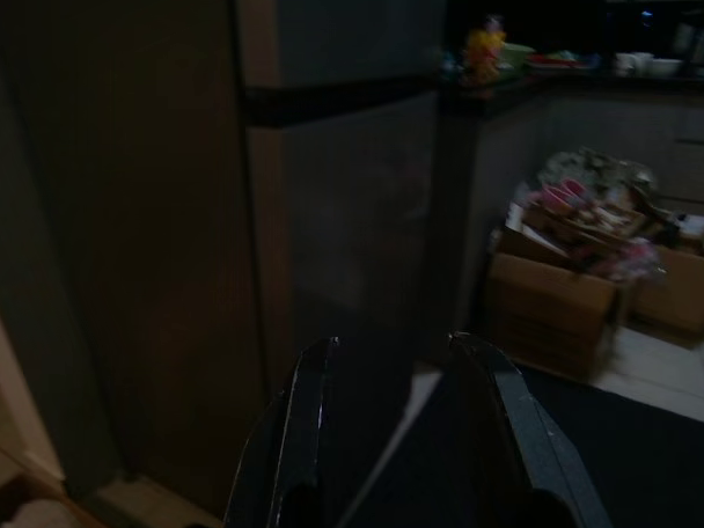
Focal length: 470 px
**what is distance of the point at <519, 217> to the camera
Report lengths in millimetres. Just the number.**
1352

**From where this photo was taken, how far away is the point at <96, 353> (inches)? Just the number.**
35.3

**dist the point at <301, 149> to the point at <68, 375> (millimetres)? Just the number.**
695

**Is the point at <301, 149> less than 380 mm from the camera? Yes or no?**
No.

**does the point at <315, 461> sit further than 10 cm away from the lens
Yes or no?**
No.

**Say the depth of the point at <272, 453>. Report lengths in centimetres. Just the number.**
7.4

